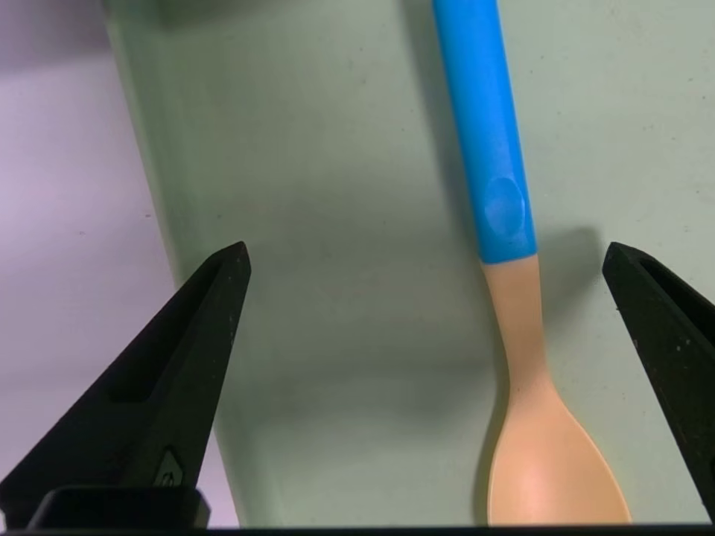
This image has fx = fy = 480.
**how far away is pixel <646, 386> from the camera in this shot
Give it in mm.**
136mm

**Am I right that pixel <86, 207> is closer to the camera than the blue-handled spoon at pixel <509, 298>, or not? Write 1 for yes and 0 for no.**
0

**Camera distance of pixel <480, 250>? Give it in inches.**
4.9in

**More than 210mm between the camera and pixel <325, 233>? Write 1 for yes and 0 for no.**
0

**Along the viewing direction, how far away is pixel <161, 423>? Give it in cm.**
7.4cm

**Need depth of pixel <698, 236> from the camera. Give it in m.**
0.127m

